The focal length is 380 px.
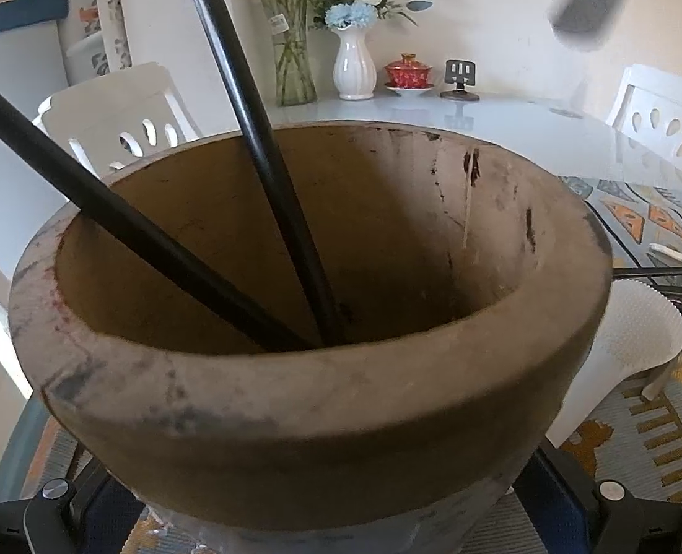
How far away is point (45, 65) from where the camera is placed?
65.0 cm

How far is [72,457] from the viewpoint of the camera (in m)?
0.135

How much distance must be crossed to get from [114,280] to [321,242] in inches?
2.22

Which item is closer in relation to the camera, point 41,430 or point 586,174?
point 41,430

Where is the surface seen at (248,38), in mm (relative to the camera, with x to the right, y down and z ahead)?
(-187, -498, 663)

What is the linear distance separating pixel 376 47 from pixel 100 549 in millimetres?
956

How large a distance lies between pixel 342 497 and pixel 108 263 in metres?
0.062

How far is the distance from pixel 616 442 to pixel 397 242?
0.140 meters

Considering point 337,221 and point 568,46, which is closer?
point 337,221

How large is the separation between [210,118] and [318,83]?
0.862ft

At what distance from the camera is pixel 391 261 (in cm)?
10.5

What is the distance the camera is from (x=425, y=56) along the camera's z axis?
0.794 metres

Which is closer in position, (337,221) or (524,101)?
(337,221)

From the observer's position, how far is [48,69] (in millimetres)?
667

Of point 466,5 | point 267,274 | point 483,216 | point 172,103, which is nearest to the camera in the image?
point 483,216

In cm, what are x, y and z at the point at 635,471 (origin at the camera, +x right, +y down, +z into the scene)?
(13.1, 8.2, 11.2)

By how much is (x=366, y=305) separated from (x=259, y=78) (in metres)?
0.791

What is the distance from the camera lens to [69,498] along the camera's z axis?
0.189 ft

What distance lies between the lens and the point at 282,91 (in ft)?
2.538

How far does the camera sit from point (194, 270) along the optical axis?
7.1 centimetres

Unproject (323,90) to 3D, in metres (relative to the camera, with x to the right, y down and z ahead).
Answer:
(-0.038, -0.437, 0.816)

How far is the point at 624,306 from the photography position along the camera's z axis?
18.2 cm

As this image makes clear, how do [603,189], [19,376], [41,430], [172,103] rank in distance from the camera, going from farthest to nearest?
[172,103] > [603,189] > [19,376] > [41,430]
